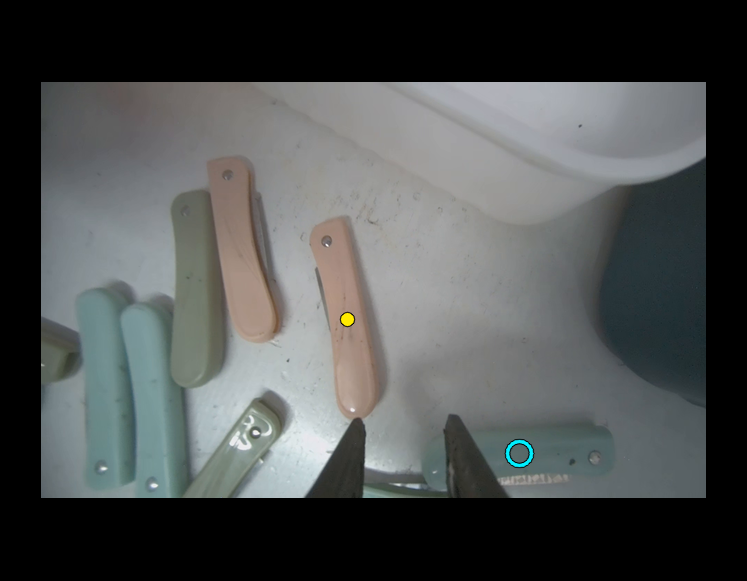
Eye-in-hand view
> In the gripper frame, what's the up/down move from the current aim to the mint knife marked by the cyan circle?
Down by 1.4 inches
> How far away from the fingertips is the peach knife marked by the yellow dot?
2.2 inches
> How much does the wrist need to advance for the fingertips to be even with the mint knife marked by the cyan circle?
0.5 inches
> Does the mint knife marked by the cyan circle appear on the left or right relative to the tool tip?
Right
